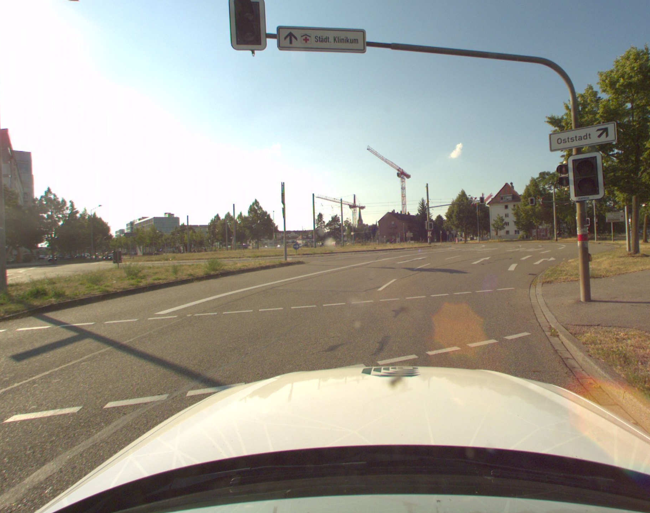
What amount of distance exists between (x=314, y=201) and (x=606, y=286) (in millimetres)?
48289

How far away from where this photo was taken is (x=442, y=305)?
7354 mm

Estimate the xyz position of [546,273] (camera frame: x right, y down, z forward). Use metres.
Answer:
(7.51, 0.60, 10.59)

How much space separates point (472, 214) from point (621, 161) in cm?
6020

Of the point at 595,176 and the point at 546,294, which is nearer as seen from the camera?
the point at 546,294

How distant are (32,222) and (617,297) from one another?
70.4 metres

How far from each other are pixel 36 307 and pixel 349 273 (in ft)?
32.1

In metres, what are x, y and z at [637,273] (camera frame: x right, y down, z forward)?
(10.07, 0.59, 9.57)

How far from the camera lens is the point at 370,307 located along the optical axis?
7611 millimetres

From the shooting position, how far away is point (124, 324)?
738 centimetres

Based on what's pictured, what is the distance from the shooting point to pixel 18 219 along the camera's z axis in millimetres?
57646

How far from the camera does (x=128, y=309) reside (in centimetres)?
911

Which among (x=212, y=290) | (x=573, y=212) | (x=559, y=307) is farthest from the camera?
(x=573, y=212)

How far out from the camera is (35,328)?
7578mm

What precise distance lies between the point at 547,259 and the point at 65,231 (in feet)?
233

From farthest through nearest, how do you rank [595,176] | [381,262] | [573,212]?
[573,212] → [381,262] → [595,176]

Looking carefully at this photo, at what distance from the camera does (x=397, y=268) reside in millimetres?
16559

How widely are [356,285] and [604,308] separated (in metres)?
6.95

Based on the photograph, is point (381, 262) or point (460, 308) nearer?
point (460, 308)

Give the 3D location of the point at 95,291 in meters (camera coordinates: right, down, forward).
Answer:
(-6.29, 0.94, 11.10)

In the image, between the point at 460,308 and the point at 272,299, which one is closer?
the point at 460,308

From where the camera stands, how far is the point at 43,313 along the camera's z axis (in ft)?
30.5

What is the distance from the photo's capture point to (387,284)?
438 inches
